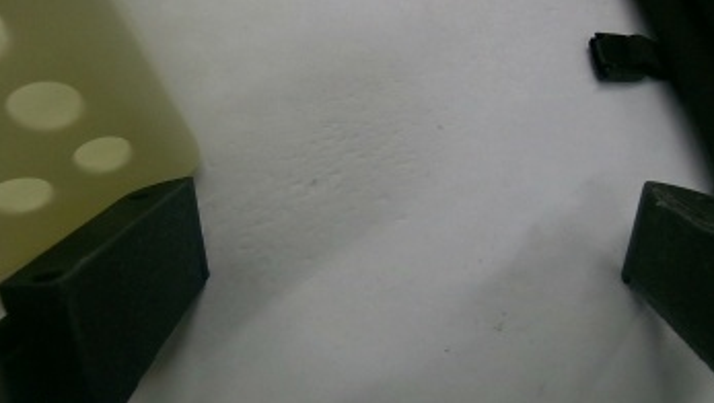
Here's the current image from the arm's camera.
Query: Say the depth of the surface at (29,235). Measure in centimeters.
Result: 9.2
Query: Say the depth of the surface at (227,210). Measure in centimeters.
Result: 10.1
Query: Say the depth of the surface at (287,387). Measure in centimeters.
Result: 8.4
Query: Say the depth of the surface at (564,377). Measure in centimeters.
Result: 8.4
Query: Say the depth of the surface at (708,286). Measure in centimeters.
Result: 6.4
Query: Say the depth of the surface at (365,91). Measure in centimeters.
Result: 11.5
